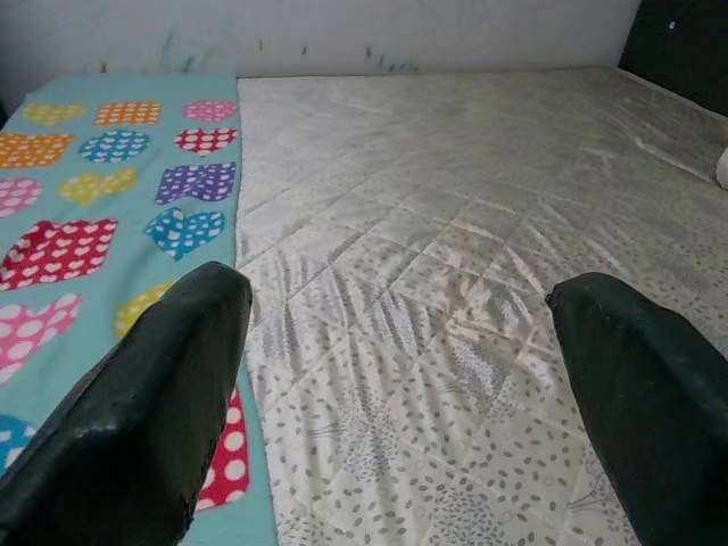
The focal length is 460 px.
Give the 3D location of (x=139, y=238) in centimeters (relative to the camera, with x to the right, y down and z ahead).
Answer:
(-34.0, -4.2, 69.2)

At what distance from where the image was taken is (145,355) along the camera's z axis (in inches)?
2.47

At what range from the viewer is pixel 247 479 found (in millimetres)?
423

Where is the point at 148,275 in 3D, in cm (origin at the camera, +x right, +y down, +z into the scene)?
(-29.7, 1.3, 62.9)

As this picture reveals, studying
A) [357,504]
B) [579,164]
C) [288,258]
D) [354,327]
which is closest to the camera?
[357,504]

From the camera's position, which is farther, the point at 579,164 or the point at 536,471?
the point at 579,164

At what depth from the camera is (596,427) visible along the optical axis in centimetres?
8.5

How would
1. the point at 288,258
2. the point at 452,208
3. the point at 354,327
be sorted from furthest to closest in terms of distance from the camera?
the point at 452,208
the point at 288,258
the point at 354,327

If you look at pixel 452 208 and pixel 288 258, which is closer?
pixel 288 258

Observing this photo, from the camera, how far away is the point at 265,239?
71.6 centimetres

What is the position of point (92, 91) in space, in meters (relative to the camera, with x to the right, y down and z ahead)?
(-0.667, -0.427, 1.124)

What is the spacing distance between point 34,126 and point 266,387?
0.853 metres

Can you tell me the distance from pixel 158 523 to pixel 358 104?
1208 millimetres

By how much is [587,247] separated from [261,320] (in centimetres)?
52.0

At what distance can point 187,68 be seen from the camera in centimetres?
127.5

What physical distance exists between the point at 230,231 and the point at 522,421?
497mm

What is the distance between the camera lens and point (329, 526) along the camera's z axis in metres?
0.400

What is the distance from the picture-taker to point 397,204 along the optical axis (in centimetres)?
81.0

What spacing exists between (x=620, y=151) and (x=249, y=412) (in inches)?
38.75

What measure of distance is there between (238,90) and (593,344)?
4.210 feet

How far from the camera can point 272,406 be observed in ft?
1.602

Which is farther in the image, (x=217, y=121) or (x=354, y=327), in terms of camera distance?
(x=217, y=121)

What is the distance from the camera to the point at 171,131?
0.986 metres
